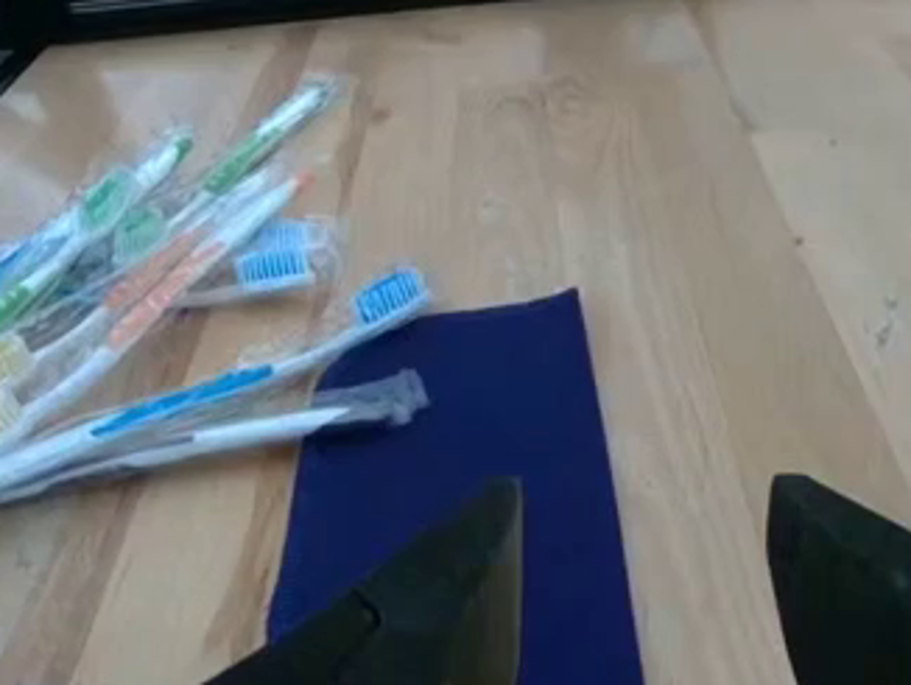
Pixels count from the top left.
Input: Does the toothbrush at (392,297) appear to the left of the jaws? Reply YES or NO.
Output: YES
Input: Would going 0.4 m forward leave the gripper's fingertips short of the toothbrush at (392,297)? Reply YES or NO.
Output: NO
